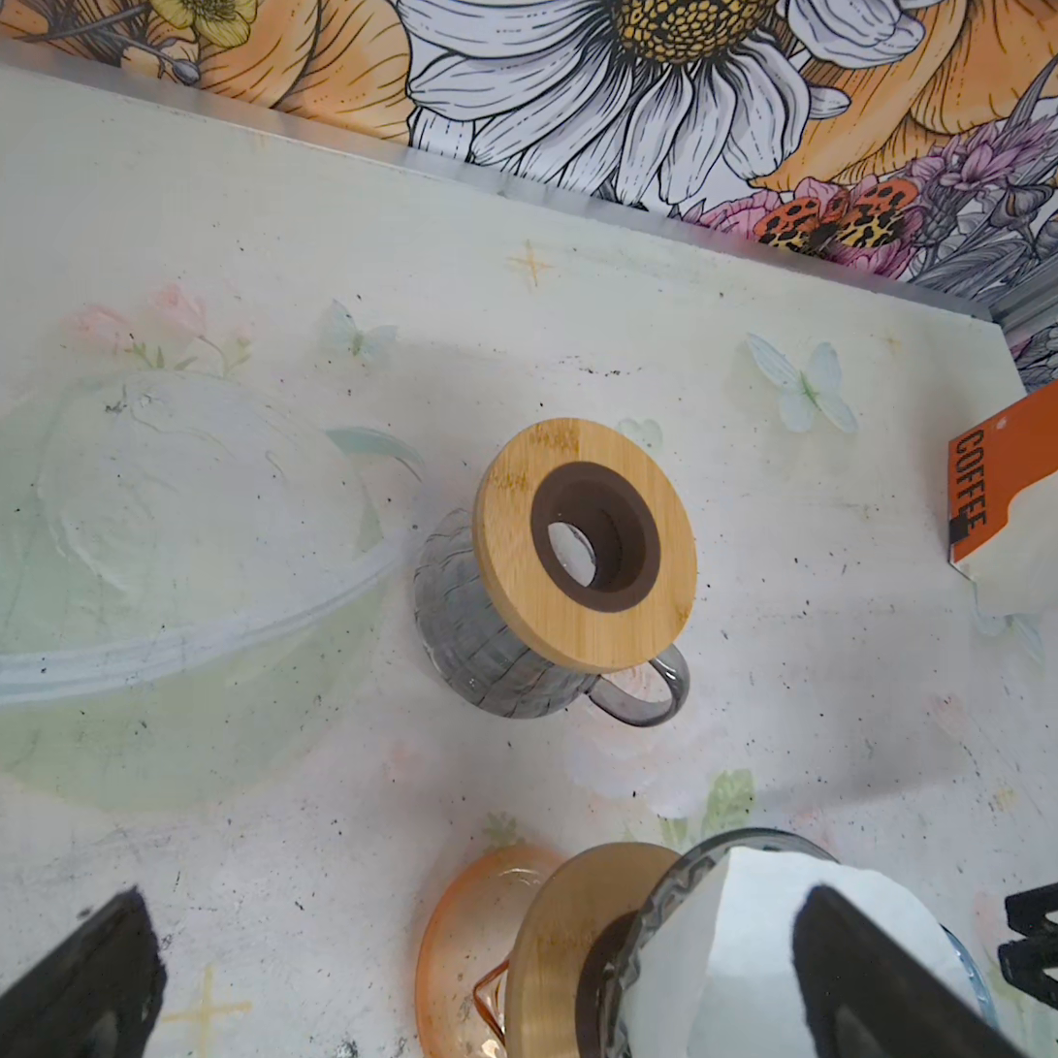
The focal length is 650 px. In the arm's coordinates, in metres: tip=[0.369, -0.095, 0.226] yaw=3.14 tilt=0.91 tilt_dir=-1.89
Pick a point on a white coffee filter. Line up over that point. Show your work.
White coffee filter: pixel (741, 957)
Going straight down, the gripper lands at: (286, 879)
Offset right in the picture ~ 0.085 m
Offset up in the picture ~ -0.013 m
Picture right, in the arm's axes = (cos(yaw), sin(yaw)) = (cos(3.14), sin(3.14)) = (-1.000, 0.002)
Picture up, in the arm's axes = (-sin(yaw), cos(yaw)) = (-0.002, -1.000)
Move = offset right * picture right + offset up * picture up = 0.085 * (-1.000, 0.002) + (-0.013) * (-0.002, -1.000) = (-0.085, 0.013) m
Goal = tip + move = (0.369, -0.095) + (-0.085, 0.013) = (0.284, -0.082) m
Distance to move = sqrt((-0.085)**2 + 0.013**2) = 0.086 m
Lined up before the move (within 0.02 m)? 0.086 >= 0.02, so no
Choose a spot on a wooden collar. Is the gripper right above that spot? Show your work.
Wooden collar: pixel (563, 967)
Going straight down, the gripper lands at: (286, 879)
Offset right in the picture ~ 0.078 m
Offset up in the picture ~ -0.023 m
Picture right, in the arm's axes = (cos(yaw), sin(yaw)) = (cos(3.14), sin(3.14)) = (-1.000, 0.002)
Picture up, in the arm's axes = (-sin(yaw), cos(yaw)) = (-0.002, -1.000)
Move = offset right * picture right + offset up * picture up = 0.078 * (-1.000, 0.002) + (-0.023) * (-0.002, -1.000) = (-0.078, 0.023) m
Goal = tip + move = (0.369, -0.095) + (-0.078, 0.023) = (0.291, -0.072) m
Distance to move = sqrt((-0.078)**2 + 0.023**2) = 0.081 m
Lined up (within 0.02 m)? 0.081 >= 0.02, so no
